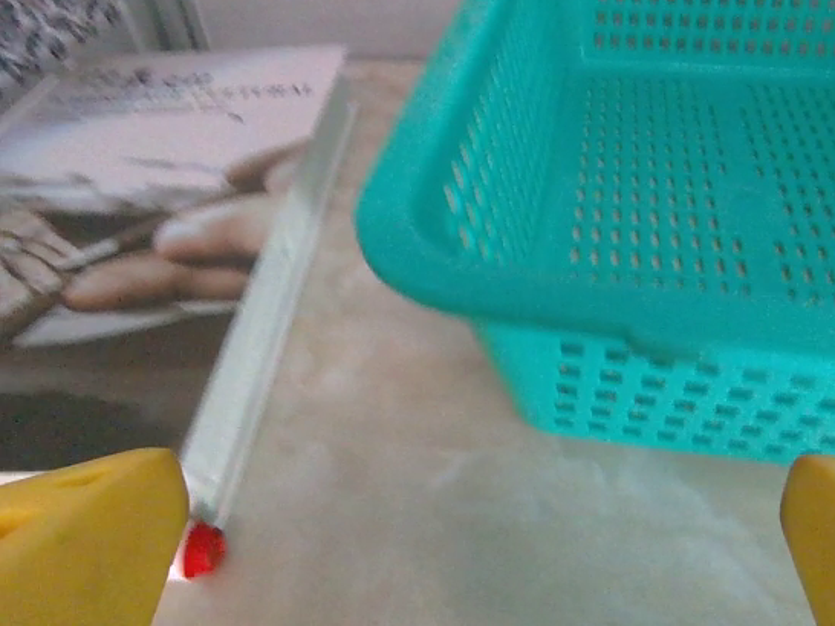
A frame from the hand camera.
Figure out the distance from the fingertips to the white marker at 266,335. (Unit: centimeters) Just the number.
15.3

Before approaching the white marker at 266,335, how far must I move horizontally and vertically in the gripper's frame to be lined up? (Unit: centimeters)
left: 8.1 and down: 5.1

